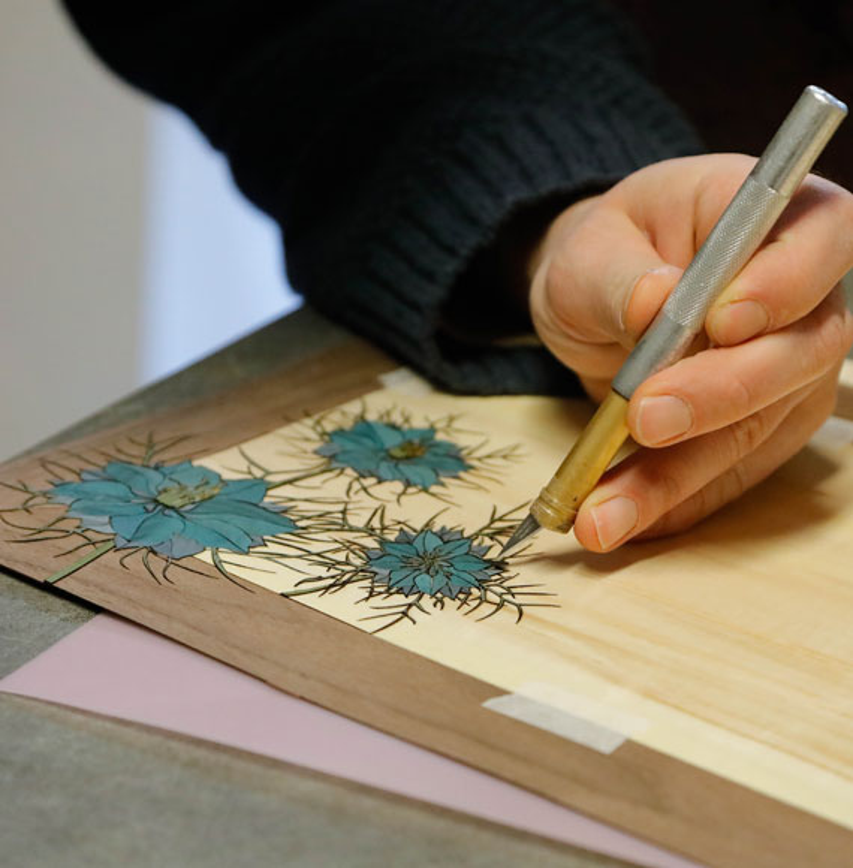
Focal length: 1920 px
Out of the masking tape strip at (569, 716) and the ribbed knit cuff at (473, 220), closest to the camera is the masking tape strip.
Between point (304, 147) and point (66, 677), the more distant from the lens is point (304, 147).
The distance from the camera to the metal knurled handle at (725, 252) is 43 cm.
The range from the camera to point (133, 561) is 43 cm.
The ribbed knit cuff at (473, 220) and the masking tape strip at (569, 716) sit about 22 cm from each other.
